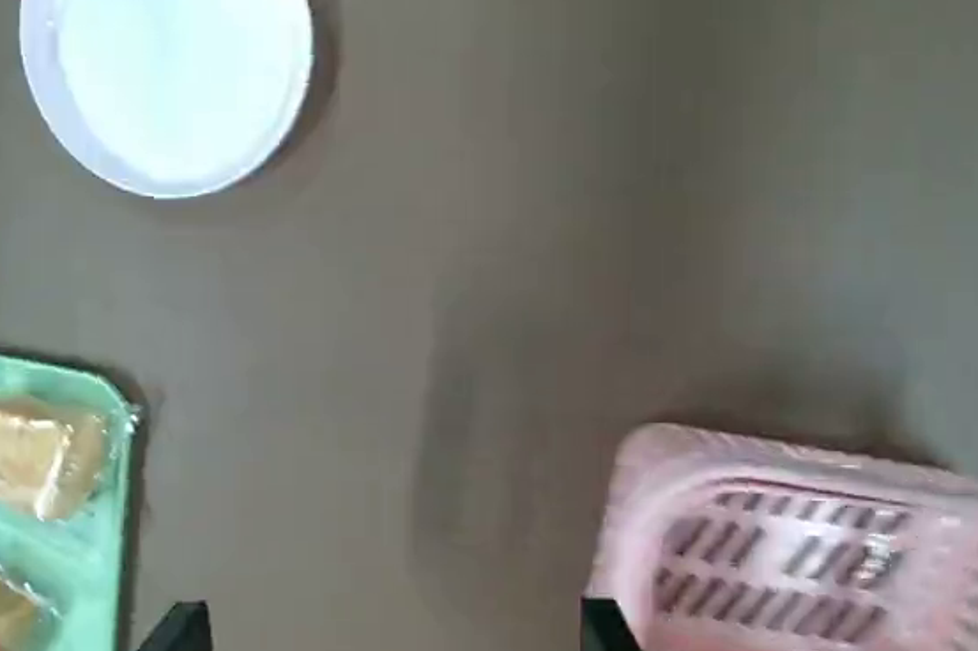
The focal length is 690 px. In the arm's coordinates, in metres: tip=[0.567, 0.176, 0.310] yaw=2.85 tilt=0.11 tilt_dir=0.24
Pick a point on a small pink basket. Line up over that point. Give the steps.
Small pink basket: at (796, 579)
Where the gripper would land: (469, 374)
Offset right in the image ≈ 0.221 m
Offset up in the image ≈ -0.139 m
Image right, in the arm's axes = (cos(yaw), sin(yaw)) = (cos(2.85), sin(2.85)) = (-0.958, 0.287)
Image up, in the arm's axes = (-sin(yaw), cos(yaw)) = (-0.287, -0.958)
Move = offset right × image right + offset up × image up = 0.221 × (-0.958, 0.287) + (-0.139) × (-0.287, -0.958) = (-0.172, 0.197) m
Goal = tip + move = (0.567, 0.176) + (-0.172, 0.197) = (0.395, 0.373) m
Length of the move = √((-0.172)² + 0.197²) = 0.262 m
Lined up already (within 0.02 m)? 0.262 ≥ 0.02, so no
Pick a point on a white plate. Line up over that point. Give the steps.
White plate: at (167, 52)
Where the gripper would land: (469, 374)
Offset right in the image ≈ -0.188 m
Offset up in the image ≈ 0.205 m
Image right, in the arm's axes = (cos(yaw), sin(yaw)) = (cos(2.85), sin(2.85)) = (-0.958, 0.287)
Image up, in the arm's axes = (-sin(yaw), cos(yaw)) = (-0.287, -0.958)
Move = offset right × image right + offset up × image up = -0.188 × (-0.958, 0.287) + 0.205 × (-0.287, -0.958) = (0.121, -0.250) m
Goal = tip + move = (0.567, 0.176) + (0.121, -0.250) = (0.688, -0.074) m
Length of the move = √(0.121² + (-0.250)²) = 0.278 m
Lined up already (within 0.02 m)? 0.278 ≥ 0.02, so no
